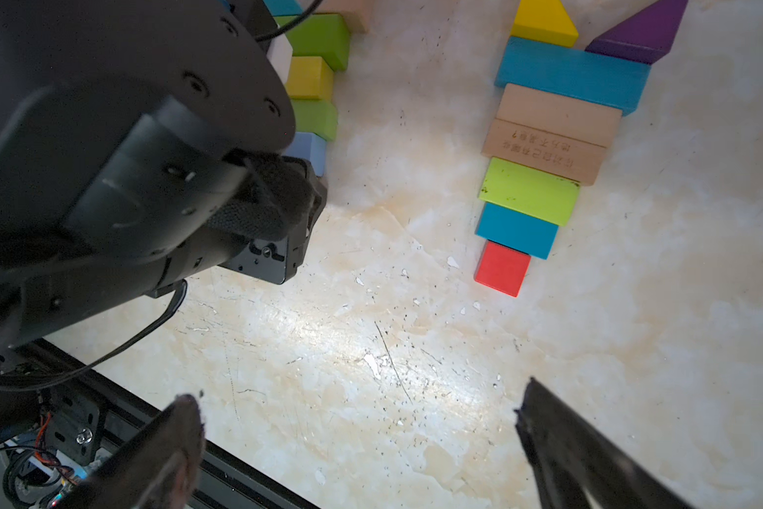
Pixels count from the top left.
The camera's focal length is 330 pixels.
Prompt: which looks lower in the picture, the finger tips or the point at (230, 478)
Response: The point at (230, 478) is lower in the picture.

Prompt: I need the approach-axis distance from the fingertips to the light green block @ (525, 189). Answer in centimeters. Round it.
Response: I'd say 16 centimeters.

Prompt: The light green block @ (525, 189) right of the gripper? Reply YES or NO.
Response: YES

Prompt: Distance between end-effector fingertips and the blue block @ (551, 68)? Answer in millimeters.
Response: About 239 millimeters straight-line.

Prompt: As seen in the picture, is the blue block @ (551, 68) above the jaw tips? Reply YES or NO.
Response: YES.

